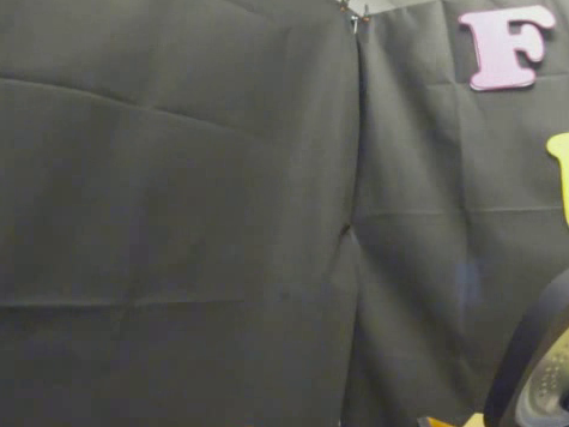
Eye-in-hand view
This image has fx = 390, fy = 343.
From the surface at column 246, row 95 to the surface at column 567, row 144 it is 78.3 centimeters.
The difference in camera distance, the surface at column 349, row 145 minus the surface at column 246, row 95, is 24.8 centimeters.
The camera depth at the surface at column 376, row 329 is 94.6 centimeters.
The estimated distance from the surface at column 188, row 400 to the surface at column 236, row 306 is 24.0 centimeters.
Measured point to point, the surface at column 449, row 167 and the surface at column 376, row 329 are 52.4 centimeters apart.
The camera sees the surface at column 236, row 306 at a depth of 76.2 centimeters.
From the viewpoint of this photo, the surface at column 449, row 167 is 91.7 centimeters away.
